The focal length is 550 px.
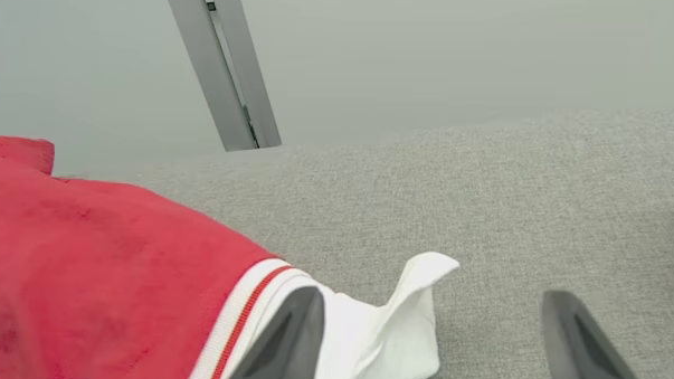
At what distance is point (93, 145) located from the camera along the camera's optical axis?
30.74 inches

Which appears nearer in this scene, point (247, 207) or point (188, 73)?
point (247, 207)

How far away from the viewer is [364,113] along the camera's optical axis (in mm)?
721

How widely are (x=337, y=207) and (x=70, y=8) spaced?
20.84 inches

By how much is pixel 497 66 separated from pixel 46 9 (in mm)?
527

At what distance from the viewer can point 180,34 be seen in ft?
2.294

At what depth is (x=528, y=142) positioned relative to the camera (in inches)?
14.16

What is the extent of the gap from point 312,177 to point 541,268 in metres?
0.168

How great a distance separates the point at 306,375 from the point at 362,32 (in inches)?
24.39

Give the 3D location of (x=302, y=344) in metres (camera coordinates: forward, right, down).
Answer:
(0.091, -0.006, 0.026)

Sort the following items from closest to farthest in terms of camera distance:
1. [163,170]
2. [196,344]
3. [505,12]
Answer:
[196,344] < [163,170] < [505,12]

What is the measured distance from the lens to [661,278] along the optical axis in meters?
0.219

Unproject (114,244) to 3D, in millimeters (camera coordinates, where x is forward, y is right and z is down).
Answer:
(246, -93, 24)

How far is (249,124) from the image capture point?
756 millimetres

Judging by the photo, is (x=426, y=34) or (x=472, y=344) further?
(x=426, y=34)

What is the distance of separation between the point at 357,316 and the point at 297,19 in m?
0.531

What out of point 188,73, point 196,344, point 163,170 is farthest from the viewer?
point 188,73

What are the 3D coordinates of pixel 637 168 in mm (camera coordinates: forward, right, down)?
(301, 173, -13)

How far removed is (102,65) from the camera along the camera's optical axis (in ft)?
2.380

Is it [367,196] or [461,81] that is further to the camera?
[461,81]

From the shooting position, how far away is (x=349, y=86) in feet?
2.313

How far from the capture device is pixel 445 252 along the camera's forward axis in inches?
10.26

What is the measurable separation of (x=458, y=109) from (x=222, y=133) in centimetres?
30.7
